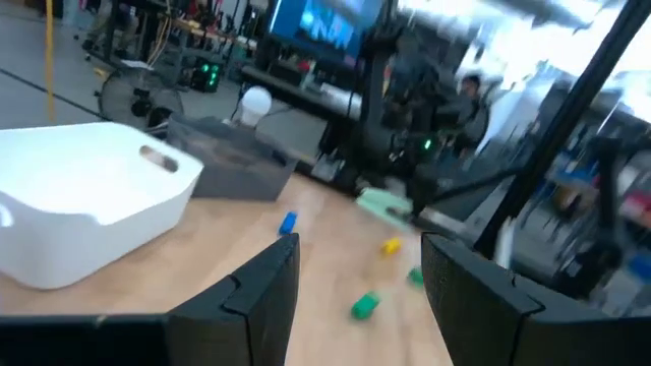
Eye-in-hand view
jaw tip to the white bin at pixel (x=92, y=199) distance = 39.9cm.
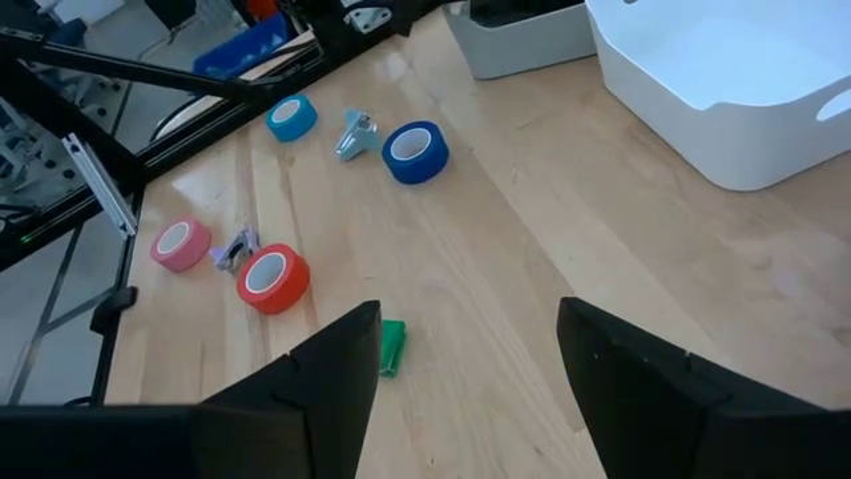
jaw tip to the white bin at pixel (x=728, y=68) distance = 36.4cm.
